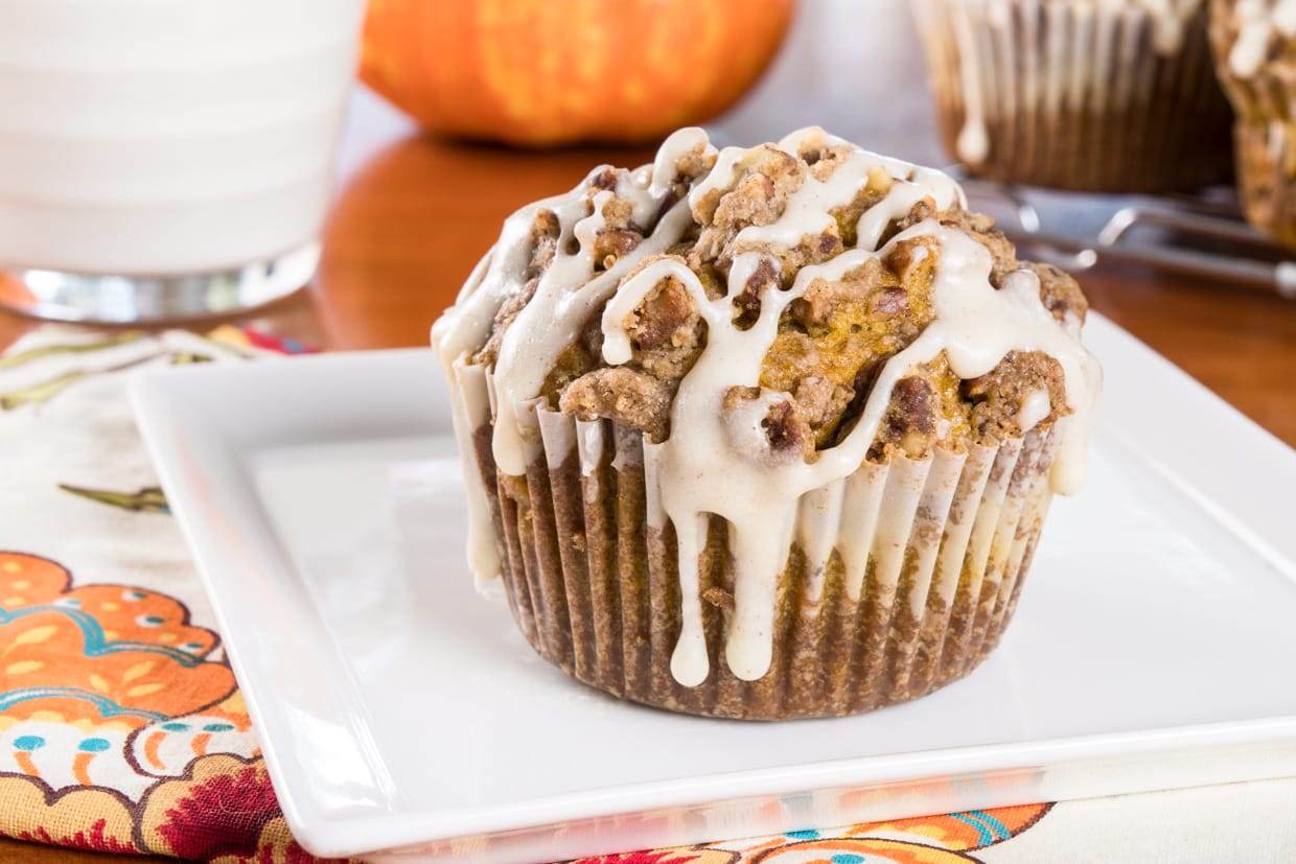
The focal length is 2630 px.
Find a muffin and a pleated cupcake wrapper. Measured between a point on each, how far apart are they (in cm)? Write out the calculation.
Muffin: at (765, 424), depth: about 29.4 cm
Pleated cupcake wrapper: at (838, 579), depth: about 31.0 cm
Gap in the image plane: about 2.1 cm
Depth gap = 31.0 - 29.4 = 1.6 cm
Total distance = sqrt(gap in the image plane^2 + depth gap^2) = sqrt(2.1^2 + 1.6^2) = 2.6 cm
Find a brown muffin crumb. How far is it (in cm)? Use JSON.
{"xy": [621, 399], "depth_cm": 29.8}
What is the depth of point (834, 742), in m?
0.308
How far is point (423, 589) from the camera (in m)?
0.344
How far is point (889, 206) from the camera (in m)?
0.310
